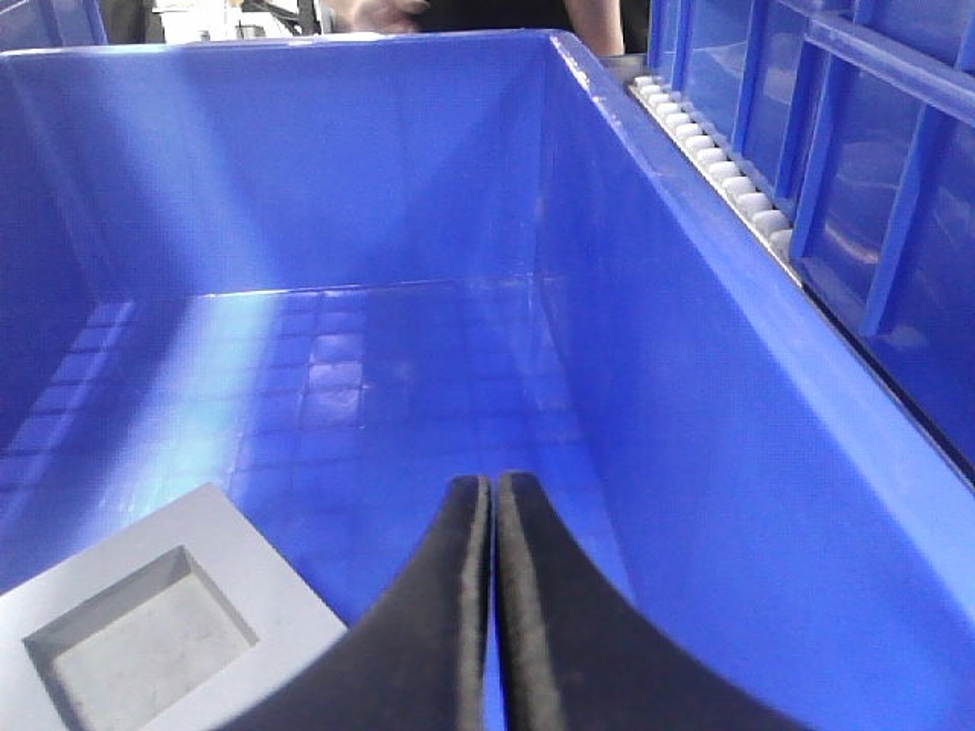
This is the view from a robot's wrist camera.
Are my finger tips less than 20 centimeters off from the blue bin at column 407, row 274? Return a boolean. Answer: False
